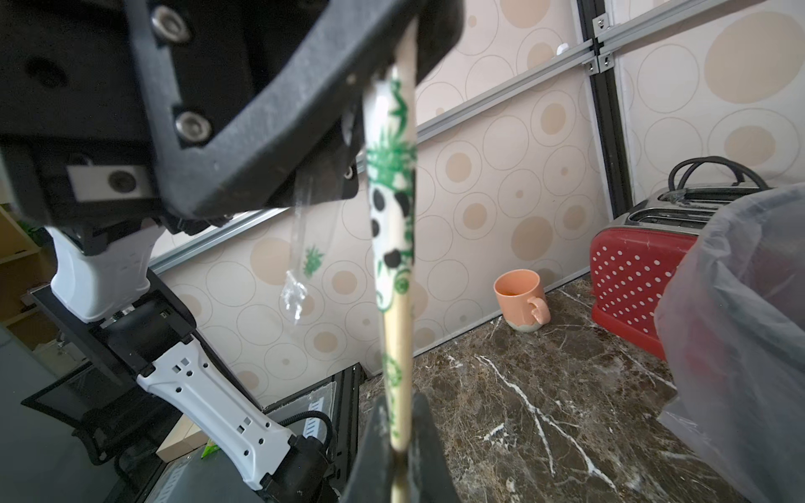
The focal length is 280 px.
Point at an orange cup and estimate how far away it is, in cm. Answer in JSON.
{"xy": [521, 320], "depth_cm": 55.9}
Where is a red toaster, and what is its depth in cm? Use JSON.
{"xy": [638, 248], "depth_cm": 37.8}
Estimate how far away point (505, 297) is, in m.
0.553
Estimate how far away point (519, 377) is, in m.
0.499
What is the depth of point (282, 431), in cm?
38.8
